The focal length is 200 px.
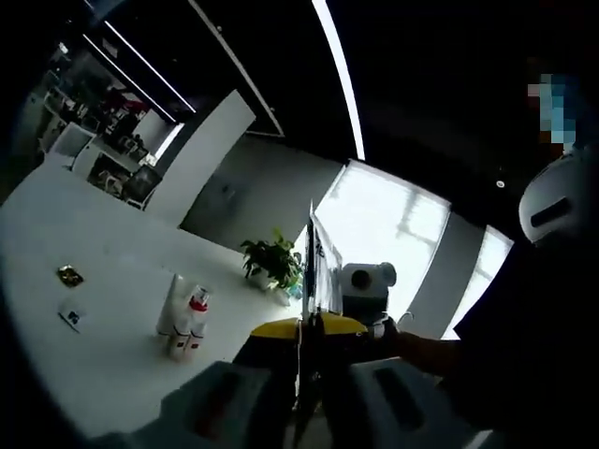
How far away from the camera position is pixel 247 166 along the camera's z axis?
11.724 ft

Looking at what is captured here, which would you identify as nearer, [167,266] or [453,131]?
[167,266]

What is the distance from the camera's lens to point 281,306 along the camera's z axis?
1055 millimetres

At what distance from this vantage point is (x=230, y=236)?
311.7 cm

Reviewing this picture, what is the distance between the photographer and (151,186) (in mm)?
1652

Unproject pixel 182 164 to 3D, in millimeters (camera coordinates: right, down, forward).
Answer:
(-1757, -878, 2385)

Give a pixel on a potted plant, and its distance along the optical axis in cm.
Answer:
[271, 264], 111.5 cm

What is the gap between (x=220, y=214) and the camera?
10.929 ft

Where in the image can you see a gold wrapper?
[68,277]

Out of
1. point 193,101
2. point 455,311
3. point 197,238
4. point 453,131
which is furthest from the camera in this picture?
point 193,101

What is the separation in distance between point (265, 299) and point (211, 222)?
2806 millimetres

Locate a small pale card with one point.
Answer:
[69,315]

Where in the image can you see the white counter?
(104, 346)

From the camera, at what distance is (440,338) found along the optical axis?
1704 mm

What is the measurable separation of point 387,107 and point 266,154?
94.10 inches

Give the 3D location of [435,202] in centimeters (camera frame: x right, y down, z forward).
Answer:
(188.6, -31.6, 234.9)

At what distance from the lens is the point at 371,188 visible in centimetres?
275.3

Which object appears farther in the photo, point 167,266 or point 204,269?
point 204,269

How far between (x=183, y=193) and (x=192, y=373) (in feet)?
9.677

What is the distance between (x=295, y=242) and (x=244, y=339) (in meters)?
2.252

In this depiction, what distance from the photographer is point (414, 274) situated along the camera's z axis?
7.087 feet
